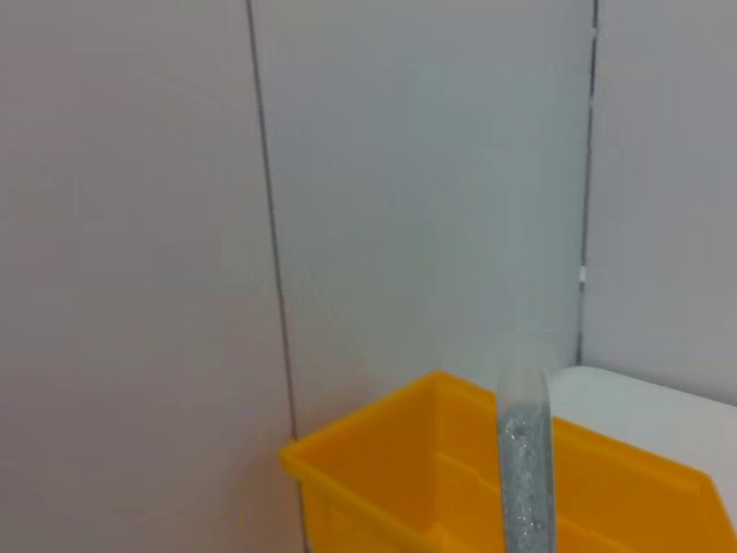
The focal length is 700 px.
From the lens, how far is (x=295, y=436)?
0.46m

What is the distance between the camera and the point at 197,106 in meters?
0.36

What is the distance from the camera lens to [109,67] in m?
0.32

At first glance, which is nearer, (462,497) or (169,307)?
(169,307)

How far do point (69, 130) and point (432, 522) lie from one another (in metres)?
0.35

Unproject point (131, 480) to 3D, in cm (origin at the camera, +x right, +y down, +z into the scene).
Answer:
(-12.1, 10.7, 37.4)

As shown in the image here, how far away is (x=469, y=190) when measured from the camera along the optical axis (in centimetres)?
55.1

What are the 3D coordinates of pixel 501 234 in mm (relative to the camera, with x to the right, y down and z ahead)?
(120, -38, 599)

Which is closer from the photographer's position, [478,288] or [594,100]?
[478,288]

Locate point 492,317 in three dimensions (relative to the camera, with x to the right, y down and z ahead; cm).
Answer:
(11.5, 3.3, 61.5)

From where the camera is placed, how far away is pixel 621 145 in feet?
2.21

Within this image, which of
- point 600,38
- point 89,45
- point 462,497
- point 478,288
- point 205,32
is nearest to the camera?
point 89,45

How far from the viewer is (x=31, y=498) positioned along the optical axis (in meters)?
0.34

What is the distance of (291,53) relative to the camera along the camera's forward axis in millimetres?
397

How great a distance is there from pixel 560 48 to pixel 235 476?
0.45m

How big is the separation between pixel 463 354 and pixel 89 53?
0.38 metres

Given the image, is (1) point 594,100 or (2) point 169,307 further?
(1) point 594,100

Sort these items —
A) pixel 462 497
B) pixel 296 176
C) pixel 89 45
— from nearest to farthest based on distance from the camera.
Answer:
pixel 89 45 → pixel 296 176 → pixel 462 497

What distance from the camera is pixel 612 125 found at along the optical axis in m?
0.67

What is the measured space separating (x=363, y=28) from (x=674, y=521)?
331mm

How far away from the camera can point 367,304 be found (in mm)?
486

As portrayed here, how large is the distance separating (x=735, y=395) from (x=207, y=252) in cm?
53.1

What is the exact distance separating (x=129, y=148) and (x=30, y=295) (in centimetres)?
8.2
